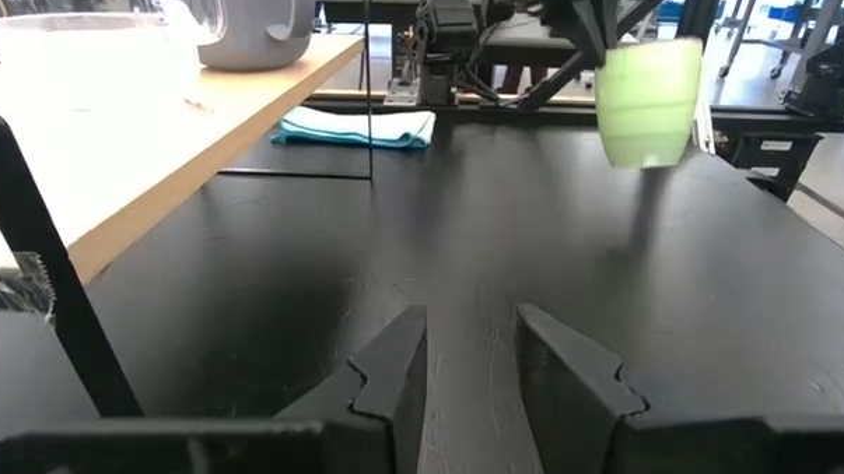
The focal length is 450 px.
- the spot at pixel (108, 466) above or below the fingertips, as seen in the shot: below
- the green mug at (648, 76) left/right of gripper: right
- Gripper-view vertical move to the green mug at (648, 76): up
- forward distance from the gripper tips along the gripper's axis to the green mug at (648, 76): 313 mm
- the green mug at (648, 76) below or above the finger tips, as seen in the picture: above
